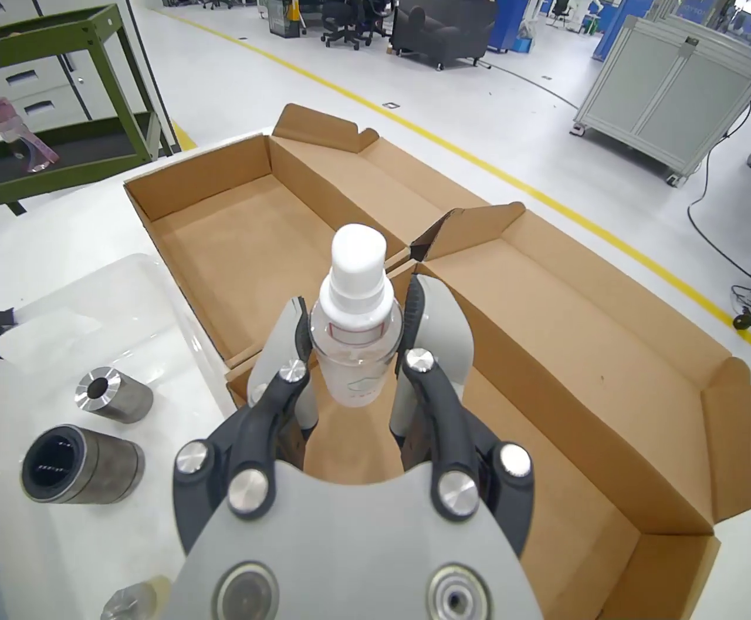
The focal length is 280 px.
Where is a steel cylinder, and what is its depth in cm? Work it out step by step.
Position in the image: (112, 395)
Edges: (107, 418), (121, 372)
Span in pixels = sqrt((121 - 107)^2 + (418 - 372)^2) = 48 px
Actual span ≈ 4.1 cm
Depth = focal length * actual span / span in pixels = 280 * 4.1 / 48 = 23.9 cm
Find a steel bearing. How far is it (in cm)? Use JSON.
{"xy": [79, 465], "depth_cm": 17.3}
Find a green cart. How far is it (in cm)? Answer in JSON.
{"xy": [71, 135], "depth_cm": 87.8}
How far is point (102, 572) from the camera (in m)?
0.19
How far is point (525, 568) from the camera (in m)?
0.20
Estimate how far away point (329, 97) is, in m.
2.15
